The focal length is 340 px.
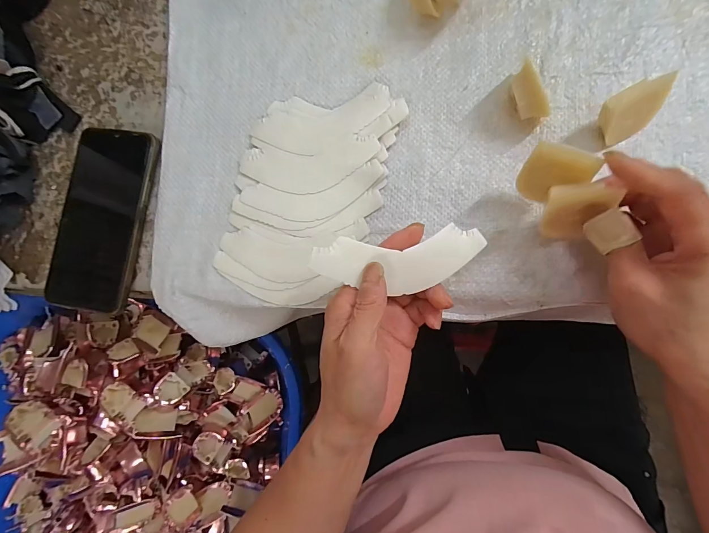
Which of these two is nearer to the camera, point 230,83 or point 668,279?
point 668,279

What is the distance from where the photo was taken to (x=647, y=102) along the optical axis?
23.3 centimetres

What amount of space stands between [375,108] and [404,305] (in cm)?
15.7

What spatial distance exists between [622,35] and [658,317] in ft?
0.721

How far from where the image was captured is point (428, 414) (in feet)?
1.421

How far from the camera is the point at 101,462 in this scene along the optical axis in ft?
1.162

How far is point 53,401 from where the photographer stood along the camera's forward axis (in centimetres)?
34.7

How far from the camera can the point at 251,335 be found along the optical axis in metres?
0.325

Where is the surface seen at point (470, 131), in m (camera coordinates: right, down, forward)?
(0.093, -0.108, 0.273)

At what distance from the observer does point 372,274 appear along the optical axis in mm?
211

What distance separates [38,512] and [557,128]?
86.5 centimetres

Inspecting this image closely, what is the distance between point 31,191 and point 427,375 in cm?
47.3

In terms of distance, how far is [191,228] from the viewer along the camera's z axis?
296 mm

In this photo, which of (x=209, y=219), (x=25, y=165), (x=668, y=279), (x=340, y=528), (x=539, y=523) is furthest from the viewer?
(x=25, y=165)

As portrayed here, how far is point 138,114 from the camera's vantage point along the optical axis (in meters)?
0.321

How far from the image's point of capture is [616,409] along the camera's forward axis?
14.49 inches

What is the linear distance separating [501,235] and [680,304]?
0.363 feet

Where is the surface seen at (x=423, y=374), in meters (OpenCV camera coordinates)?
(0.090, 0.140, 0.444)

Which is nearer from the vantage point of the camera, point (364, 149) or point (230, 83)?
point (364, 149)

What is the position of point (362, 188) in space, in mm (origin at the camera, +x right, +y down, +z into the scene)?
(7, -63, 276)

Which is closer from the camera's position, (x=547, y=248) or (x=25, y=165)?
(x=547, y=248)

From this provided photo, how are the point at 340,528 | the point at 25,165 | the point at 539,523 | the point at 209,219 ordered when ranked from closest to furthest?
the point at 539,523
the point at 340,528
the point at 209,219
the point at 25,165

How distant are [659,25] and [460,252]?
0.234 m
